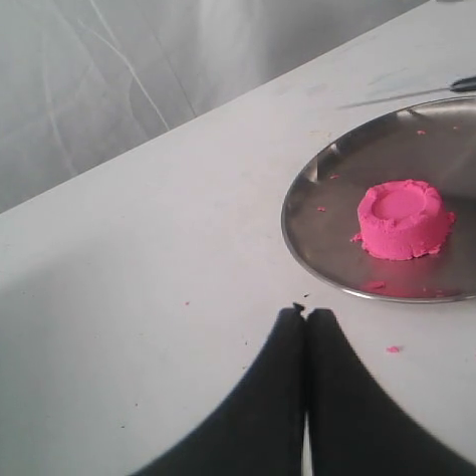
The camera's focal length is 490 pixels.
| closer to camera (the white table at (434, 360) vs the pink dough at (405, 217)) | white table |
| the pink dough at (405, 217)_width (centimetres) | 6.8 |
